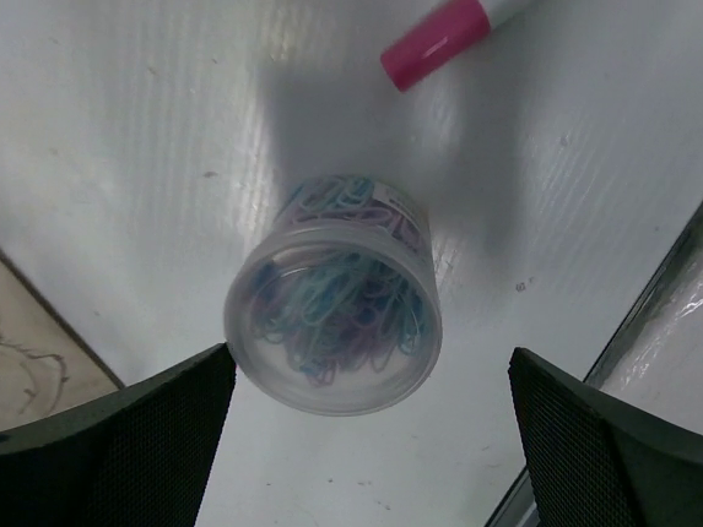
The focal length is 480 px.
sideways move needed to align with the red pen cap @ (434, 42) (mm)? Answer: 18 mm to the right.
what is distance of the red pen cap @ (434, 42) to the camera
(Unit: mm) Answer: Roughly 132 mm from the viewpoint.
